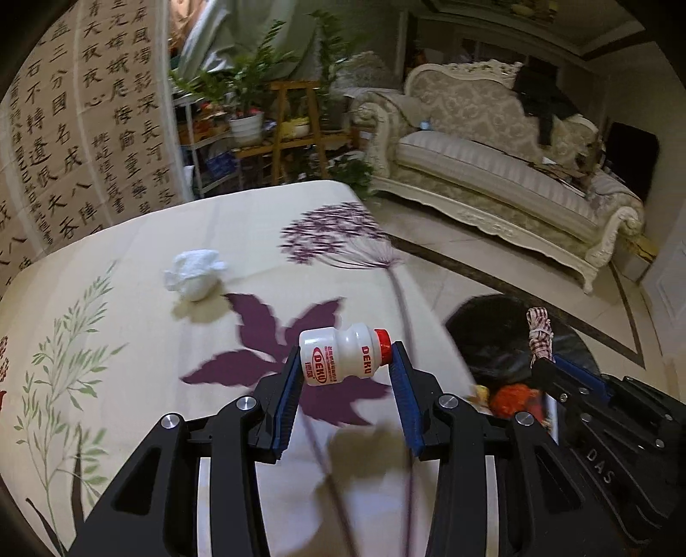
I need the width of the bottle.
1.9 cm
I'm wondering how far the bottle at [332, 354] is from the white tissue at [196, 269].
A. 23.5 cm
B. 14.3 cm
B
